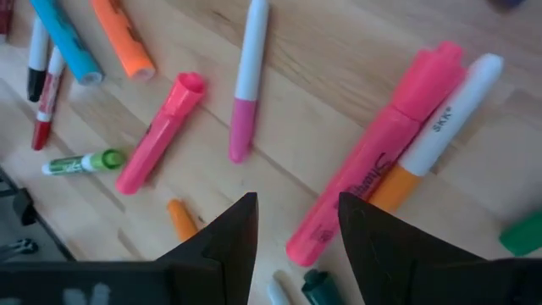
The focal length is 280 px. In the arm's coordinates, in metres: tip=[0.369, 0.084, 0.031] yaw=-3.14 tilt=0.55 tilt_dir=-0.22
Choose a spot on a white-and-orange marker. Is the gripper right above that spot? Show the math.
White-and-orange marker: at (440, 127)
Going straight down, the gripper lands at: (333, 173)
Gap right in the image ≈ 0.045 m
Gap up in the image ≈ 0.028 m
Image right, in the arm's axes = (cos(yaw), sin(yaw)) = (cos(-3.14), sin(-3.14)) = (-1.000, -0.002)
Image up, in the arm's axes = (-sin(yaw), cos(yaw)) = (0.002, -1.000)
Move = gap right × image right + gap up × image up = 0.045 × (-1.000, -0.002) + 0.028 × (0.002, -1.000) = (-0.045, -0.028) m
Goal = tip + move = (0.369, 0.084) + (-0.045, -0.028) = (0.324, 0.056) m
Distance to move = √((-0.045)² + (-0.028)²) = 0.053 m
Lined up (within 0.02 m)? 0.053 ≥ 0.02, so no
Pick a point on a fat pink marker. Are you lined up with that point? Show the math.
Fat pink marker: at (373, 161)
Going straight down, the gripper lands at: (333, 173)
Gap right in the image ≈ 0.022 m
Gap up in the image ≈ 0.013 m
Image right, in the arm's axes = (cos(yaw), sin(yaw)) = (cos(-3.14), sin(-3.14)) = (-1.000, -0.002)
Image up, in the arm's axes = (-sin(yaw), cos(yaw)) = (0.002, -1.000)
Move = gap right × image right + gap up × image up = 0.022 × (-1.000, -0.002) + 0.013 × (0.002, -1.000) = (-0.022, -0.013) m
Goal = tip + move = (0.369, 0.084) + (-0.022, -0.013) = (0.347, 0.071) m
Distance to move = √((-0.022)² + (-0.013)²) = 0.026 m
Lined up (within 0.02 m)? 0.026 ≥ 0.02, so no
